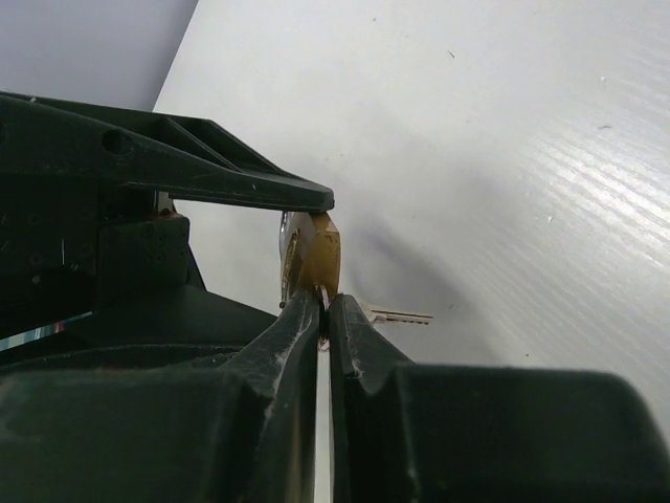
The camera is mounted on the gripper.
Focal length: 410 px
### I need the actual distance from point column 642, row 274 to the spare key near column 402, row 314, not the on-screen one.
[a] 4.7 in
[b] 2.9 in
[a]

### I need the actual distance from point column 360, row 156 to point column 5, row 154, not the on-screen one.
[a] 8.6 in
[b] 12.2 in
[a]

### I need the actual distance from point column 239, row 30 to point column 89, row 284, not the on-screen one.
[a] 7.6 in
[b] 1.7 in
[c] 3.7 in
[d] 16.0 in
[d]

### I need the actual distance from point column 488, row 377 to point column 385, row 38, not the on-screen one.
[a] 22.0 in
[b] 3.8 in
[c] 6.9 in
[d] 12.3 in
[d]

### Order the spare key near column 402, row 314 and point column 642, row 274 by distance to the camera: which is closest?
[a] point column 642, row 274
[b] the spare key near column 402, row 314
[a]

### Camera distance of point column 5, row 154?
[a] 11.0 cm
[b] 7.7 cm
[a]

